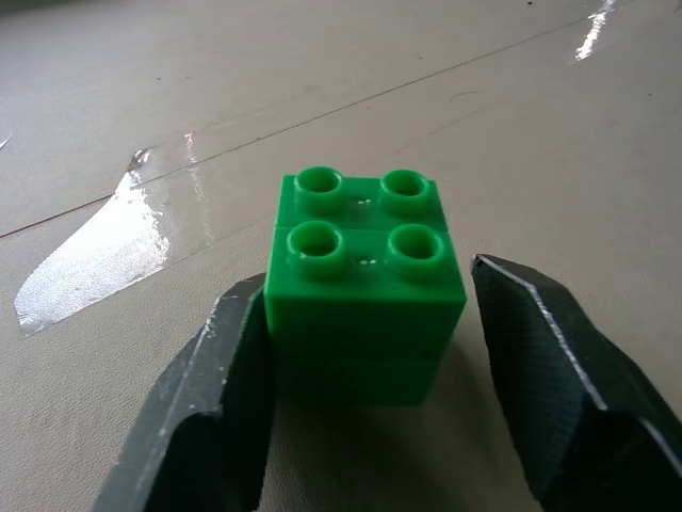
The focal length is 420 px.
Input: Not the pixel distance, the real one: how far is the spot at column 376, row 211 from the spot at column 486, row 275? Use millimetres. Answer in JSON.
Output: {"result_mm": 29}
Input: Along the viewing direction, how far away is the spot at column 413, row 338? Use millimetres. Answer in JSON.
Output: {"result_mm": 78}
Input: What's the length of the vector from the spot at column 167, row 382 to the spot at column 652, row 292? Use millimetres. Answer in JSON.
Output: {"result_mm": 123}
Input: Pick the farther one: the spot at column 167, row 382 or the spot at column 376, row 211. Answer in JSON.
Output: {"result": "spot at column 376, row 211"}
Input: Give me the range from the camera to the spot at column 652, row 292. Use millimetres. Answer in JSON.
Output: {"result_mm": 114}
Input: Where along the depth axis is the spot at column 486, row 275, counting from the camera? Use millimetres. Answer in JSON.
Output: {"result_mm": 93}
